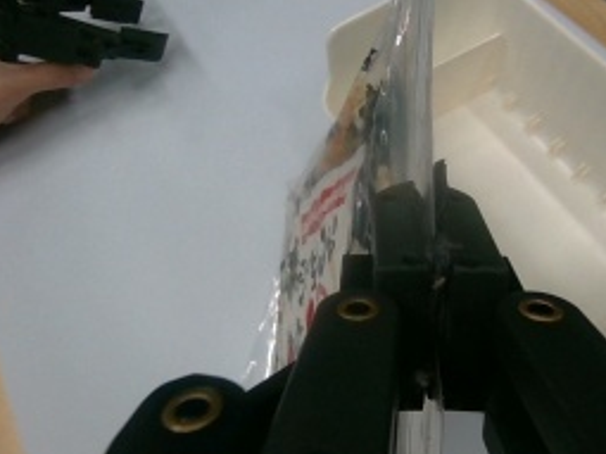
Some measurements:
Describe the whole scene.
In the foreground, a black gripper with brass-coloured rings at its joints pinches a clear plastic package that has a label with red and dark printing. An off-white plastic tray is on the right, on a pale grey-blue surface. At the upper left, part of a hand can be seen next to another black device.
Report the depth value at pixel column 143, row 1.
0.463 m
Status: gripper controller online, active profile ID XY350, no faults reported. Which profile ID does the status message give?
Profile ID XY350
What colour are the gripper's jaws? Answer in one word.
Black
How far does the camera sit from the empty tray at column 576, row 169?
0.336 m
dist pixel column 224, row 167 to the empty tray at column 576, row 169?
0.254 m
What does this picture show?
A black gripper holds a clear plastic package with a printed label above a pale tabletop, beside an off-white tray.
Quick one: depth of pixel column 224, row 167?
0.395 m
